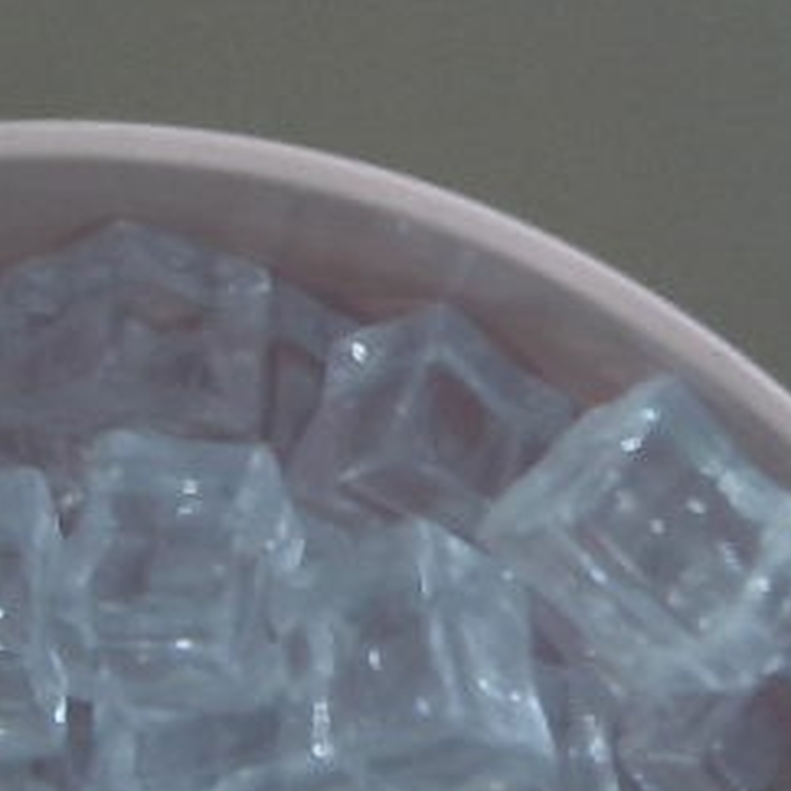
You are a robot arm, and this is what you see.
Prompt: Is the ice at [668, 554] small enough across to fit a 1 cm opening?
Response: No

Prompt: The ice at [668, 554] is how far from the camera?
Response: Around 0.146 m

